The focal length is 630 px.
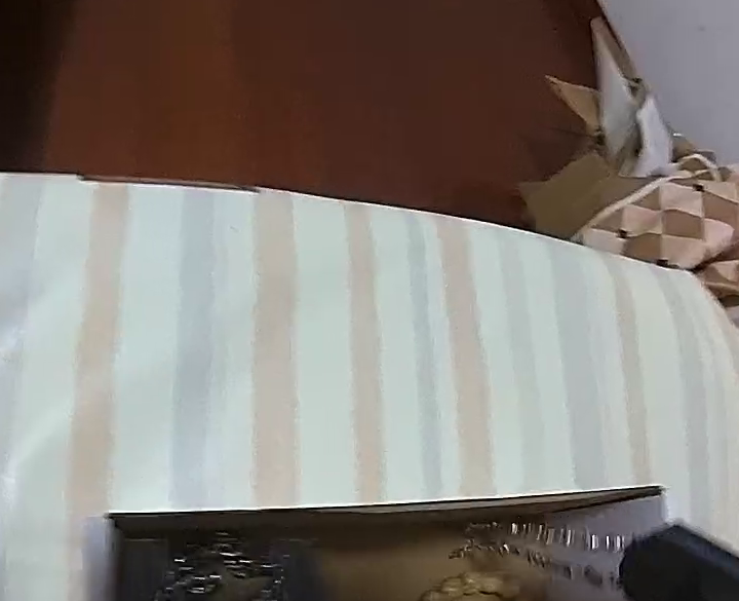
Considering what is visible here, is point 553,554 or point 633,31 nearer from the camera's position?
point 553,554

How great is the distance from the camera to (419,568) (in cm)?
21.6

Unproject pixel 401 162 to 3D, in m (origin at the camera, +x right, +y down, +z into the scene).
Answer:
(0.051, -0.193, 0.878)

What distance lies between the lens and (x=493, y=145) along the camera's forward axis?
964 mm

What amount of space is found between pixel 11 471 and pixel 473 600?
17.6 centimetres

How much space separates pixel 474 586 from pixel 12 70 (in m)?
0.842

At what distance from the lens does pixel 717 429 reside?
297 millimetres

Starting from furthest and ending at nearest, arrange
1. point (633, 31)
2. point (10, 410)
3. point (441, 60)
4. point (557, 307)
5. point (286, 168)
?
1. point (633, 31)
2. point (441, 60)
3. point (286, 168)
4. point (557, 307)
5. point (10, 410)

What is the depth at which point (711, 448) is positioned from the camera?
292 millimetres

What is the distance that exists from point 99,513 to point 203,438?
45mm

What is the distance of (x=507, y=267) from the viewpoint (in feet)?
0.935

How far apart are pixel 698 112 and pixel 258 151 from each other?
2.435 ft

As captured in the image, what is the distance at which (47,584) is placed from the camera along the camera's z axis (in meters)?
0.169

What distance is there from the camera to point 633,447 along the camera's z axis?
0.276m

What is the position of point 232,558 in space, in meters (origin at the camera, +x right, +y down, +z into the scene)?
(-0.043, 0.084, 0.189)

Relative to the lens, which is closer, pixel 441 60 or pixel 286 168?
pixel 286 168

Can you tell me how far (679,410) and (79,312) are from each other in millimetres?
282

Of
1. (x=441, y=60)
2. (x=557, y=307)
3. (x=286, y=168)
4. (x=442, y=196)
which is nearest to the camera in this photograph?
(x=557, y=307)

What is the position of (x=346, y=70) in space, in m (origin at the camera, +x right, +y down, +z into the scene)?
(-0.021, -0.349, 0.916)

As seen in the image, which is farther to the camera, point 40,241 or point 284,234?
point 284,234

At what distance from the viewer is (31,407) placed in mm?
189

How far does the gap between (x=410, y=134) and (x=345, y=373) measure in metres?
0.727

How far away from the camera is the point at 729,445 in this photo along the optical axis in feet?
0.972
